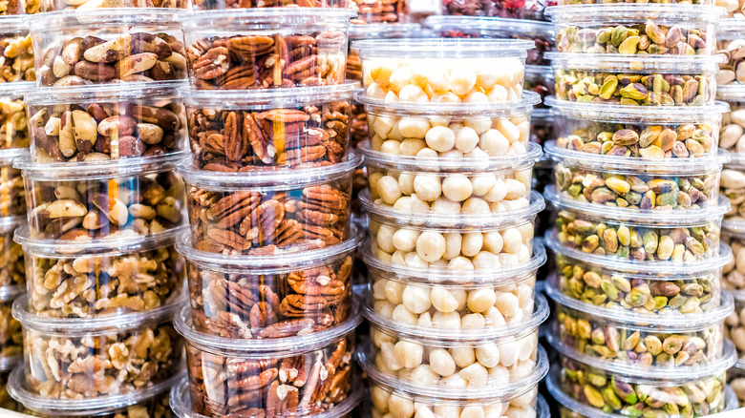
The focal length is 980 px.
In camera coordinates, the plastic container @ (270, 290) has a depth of 61.5 centimeters.
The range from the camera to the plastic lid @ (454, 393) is 62.2 centimeters.
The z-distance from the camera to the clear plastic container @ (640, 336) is 66.6 centimeters.
